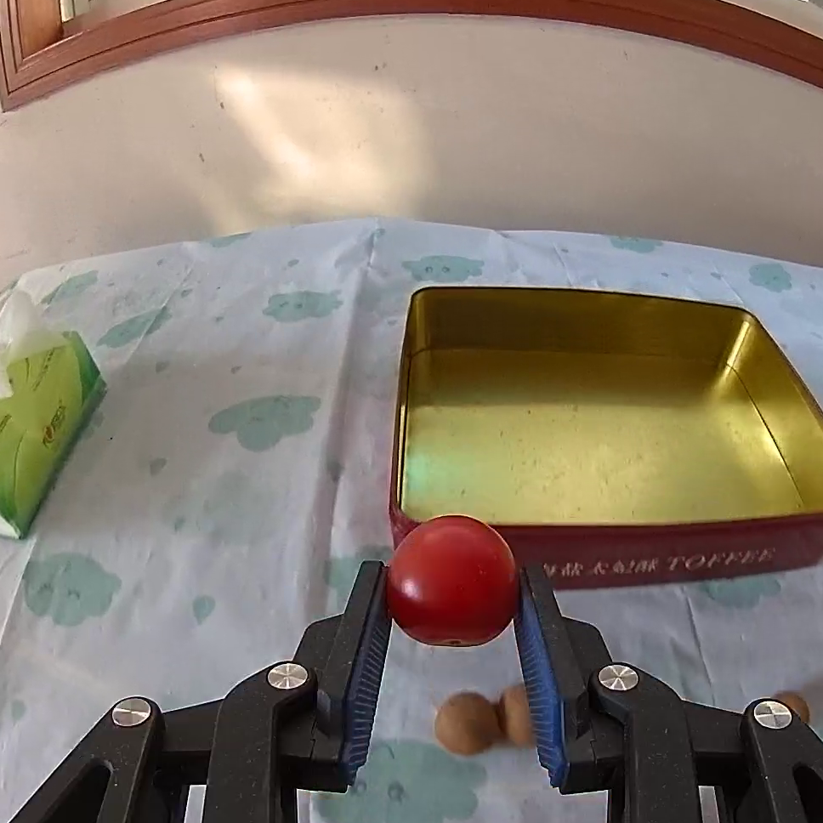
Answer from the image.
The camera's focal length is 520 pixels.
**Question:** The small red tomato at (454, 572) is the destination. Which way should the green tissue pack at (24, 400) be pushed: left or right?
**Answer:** right

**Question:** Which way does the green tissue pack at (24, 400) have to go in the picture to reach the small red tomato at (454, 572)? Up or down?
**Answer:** down

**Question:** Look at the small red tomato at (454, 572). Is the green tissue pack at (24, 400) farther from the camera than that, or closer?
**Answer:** farther

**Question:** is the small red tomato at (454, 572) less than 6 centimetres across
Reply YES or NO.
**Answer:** YES

